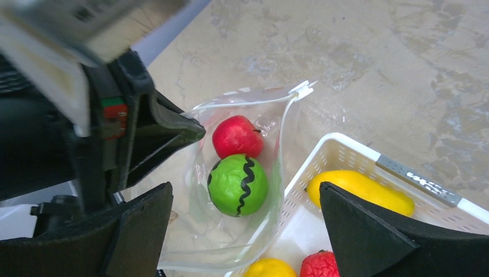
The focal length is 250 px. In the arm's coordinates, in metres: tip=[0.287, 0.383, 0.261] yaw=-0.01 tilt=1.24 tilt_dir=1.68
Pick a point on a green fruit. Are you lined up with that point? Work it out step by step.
Green fruit: at (236, 181)
Where the gripper would land, going straight down: (305, 222)
Gap right in the picture ~ -0.065 m
Gap up in the picture ~ 0.042 m
Picture right, in the arm's axes = (cos(yaw), sin(yaw)) = (cos(-0.01), sin(-0.01)) = (1.000, -0.010)
Picture up, in the arm's axes = (-sin(yaw), cos(yaw)) = (0.010, 1.000)
Move = gap right * picture right + gap up * picture up = -0.065 * (1.000, -0.010) + 0.042 * (0.010, 1.000) = (-0.065, 0.043) m
Goal = tip + move = (0.287, 0.383) + (-0.065, 0.043) = (0.222, 0.426) m
Distance to move = sqrt((-0.065)**2 + 0.043**2) = 0.078 m
Lined up (within 0.02 m)? 0.078 >= 0.02, so no
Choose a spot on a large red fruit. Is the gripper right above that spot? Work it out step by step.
Large red fruit: at (236, 137)
Where the gripper would land, going straight down: (305, 222)
Gap right in the picture ~ -0.073 m
Gap up in the picture ~ 0.110 m
Picture right, in the arm's axes = (cos(yaw), sin(yaw)) = (cos(-0.01), sin(-0.01)) = (1.000, -0.010)
Picture up, in the arm's axes = (-sin(yaw), cos(yaw)) = (0.010, 1.000)
Move = gap right * picture right + gap up * picture up = -0.073 * (1.000, -0.010) + 0.110 * (0.010, 1.000) = (-0.072, 0.111) m
Goal = tip + move = (0.287, 0.383) + (-0.072, 0.111) = (0.215, 0.494) m
Distance to move = sqrt((-0.072)**2 + 0.111**2) = 0.132 m
Lined up (within 0.02 m)? 0.132 >= 0.02, so no
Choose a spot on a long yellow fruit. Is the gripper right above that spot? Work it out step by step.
Long yellow fruit: at (350, 180)
Where the gripper would land, going straight down: (305, 222)
Gap right in the picture ~ 0.068 m
Gap up in the picture ~ 0.042 m
Picture right, in the arm's axes = (cos(yaw), sin(yaw)) = (cos(-0.01), sin(-0.01)) = (1.000, -0.010)
Picture up, in the arm's axes = (-sin(yaw), cos(yaw)) = (0.010, 1.000)
Move = gap right * picture right + gap up * picture up = 0.068 * (1.000, -0.010) + 0.042 * (0.010, 1.000) = (0.068, 0.041) m
Goal = tip + move = (0.287, 0.383) + (0.068, 0.041) = (0.355, 0.424) m
Distance to move = sqrt(0.068**2 + 0.041**2) = 0.079 m
Lined up (within 0.02 m)? 0.079 >= 0.02, so no
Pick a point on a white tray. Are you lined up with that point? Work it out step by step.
White tray: at (445, 210)
Where the gripper would land, going straight down: (305, 222)
Gap right in the picture ~ 0.154 m
Gap up in the picture ~ 0.002 m
Picture right, in the arm's axes = (cos(yaw), sin(yaw)) = (cos(-0.01), sin(-0.01)) = (1.000, -0.010)
Picture up, in the arm's axes = (-sin(yaw), cos(yaw)) = (0.010, 1.000)
Move = gap right * picture right + gap up * picture up = 0.154 * (1.000, -0.010) + 0.002 * (0.010, 1.000) = (0.154, 0.000) m
Goal = tip + move = (0.287, 0.383) + (0.154, 0.000) = (0.441, 0.383) m
Distance to move = sqrt(0.154**2 + 0.000**2) = 0.154 m
Lined up (within 0.02 m)? 0.154 >= 0.02, so no
